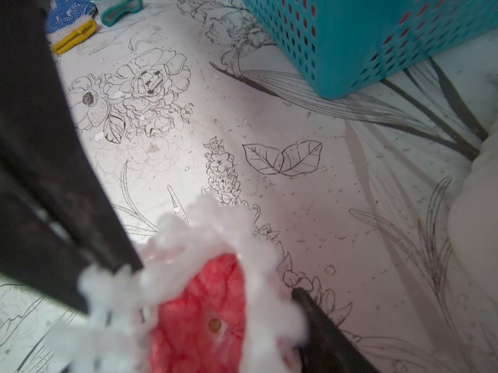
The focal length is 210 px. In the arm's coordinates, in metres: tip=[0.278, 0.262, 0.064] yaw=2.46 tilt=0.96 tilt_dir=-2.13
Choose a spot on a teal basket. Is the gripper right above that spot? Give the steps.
Teal basket: at (349, 42)
Where the gripper would land: (220, 302)
Offset right in the picture ≈ 0.083 m
Offset up in the picture ≈ 0.133 m
Picture right, in the arm's axes = (cos(yaw), sin(yaw)) = (cos(2.46), sin(2.46)) = (-0.777, 0.630)
Picture up, in the arm's axes = (-sin(yaw), cos(yaw)) = (-0.630, -0.777)
Move = offset right × picture right + offset up × picture up = 0.083 × (-0.777, 0.630) + 0.133 × (-0.630, -0.777) = (-0.148, -0.051) m
New position = tip + move = (0.278, 0.262) + (-0.148, -0.051) = (0.130, 0.211) m
Length of the move = √((-0.148)² + (-0.051)²) = 0.157 m
Lined up (within 0.02 m)? 0.157 ≥ 0.02, so no
